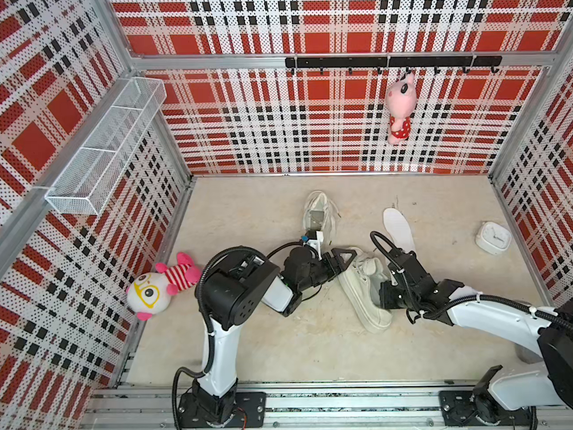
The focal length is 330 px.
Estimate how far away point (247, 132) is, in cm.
114.7
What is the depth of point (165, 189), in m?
1.142
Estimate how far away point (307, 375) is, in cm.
79.7
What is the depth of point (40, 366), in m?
0.642
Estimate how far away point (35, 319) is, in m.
0.631
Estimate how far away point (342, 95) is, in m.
1.034
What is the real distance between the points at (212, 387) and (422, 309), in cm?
43.2
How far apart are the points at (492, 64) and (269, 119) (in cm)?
68.9
